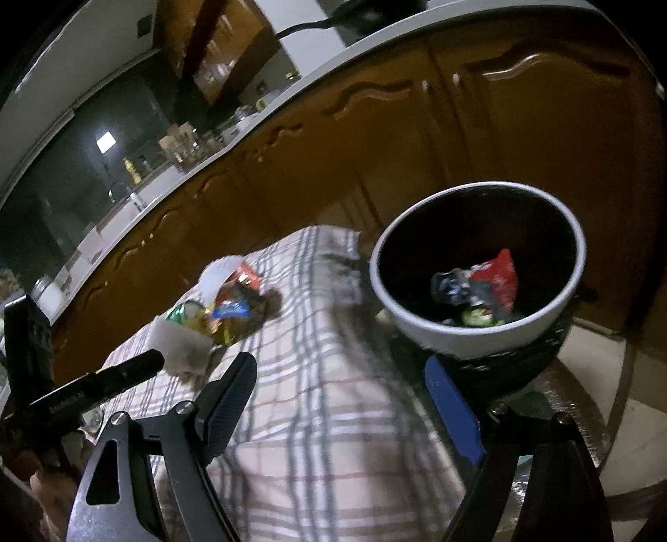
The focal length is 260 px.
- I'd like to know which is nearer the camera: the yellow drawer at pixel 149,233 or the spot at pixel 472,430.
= not in this picture
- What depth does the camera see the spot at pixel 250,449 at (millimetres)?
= 158
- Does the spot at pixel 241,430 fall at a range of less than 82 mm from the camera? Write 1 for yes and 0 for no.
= 0
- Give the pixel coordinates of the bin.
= 476,267
